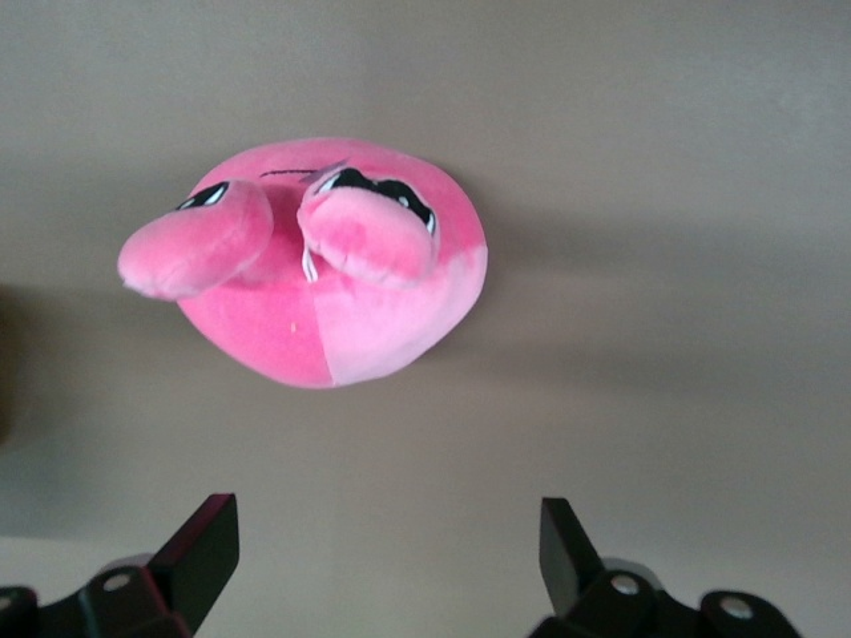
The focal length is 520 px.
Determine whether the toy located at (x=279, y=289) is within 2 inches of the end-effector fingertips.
no
